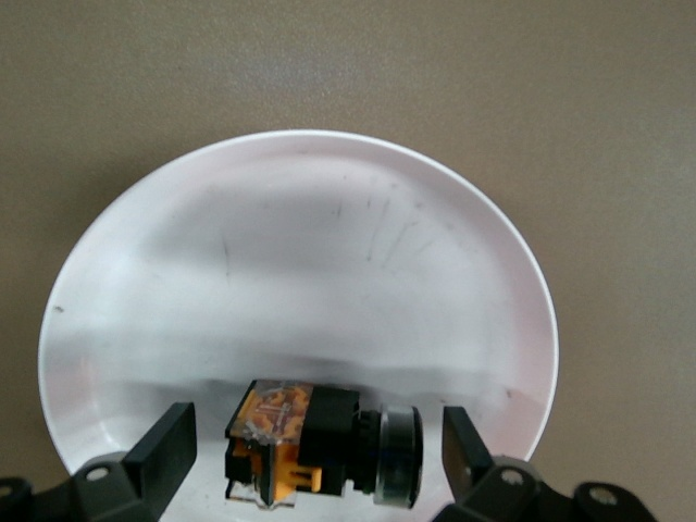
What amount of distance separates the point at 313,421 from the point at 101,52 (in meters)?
0.14

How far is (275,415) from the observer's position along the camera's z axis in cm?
15.0

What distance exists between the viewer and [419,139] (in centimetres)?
15.1

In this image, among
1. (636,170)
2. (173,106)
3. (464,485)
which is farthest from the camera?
(636,170)

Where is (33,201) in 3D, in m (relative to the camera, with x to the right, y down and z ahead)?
(-0.110, -0.021, 0.144)

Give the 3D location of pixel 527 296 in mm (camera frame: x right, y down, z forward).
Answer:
(66, 12, 155)

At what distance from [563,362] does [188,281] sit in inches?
6.24

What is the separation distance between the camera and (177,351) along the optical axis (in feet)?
0.53

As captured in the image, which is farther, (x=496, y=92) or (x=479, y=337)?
(x=479, y=337)

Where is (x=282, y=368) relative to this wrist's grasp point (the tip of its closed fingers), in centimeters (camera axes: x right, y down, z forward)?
(-1.7, -1.7, 0.5)

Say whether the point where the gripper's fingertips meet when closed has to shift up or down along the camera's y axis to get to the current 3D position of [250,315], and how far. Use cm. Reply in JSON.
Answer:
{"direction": "up", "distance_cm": 3.9}

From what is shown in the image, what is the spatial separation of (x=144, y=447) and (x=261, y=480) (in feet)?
0.14

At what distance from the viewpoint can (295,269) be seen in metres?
0.16

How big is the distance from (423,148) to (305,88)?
1.83 inches

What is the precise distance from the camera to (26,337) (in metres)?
0.16

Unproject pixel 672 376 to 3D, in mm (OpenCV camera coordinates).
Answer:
(146, 52, 188)

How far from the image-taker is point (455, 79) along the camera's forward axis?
14.6cm

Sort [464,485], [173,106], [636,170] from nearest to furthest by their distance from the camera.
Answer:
[464,485], [173,106], [636,170]

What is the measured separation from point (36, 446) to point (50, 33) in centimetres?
15.5

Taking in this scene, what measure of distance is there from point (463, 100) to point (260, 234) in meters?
0.09

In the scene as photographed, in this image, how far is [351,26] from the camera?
0.454 feet

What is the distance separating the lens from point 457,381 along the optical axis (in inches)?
6.95

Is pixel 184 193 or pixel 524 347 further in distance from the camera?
pixel 524 347

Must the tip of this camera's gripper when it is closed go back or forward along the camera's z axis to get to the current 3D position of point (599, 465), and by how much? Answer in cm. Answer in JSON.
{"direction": "forward", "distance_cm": 3.5}

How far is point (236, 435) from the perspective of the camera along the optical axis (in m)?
0.14

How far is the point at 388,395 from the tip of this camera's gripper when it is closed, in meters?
0.03

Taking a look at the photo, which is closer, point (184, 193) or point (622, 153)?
point (184, 193)
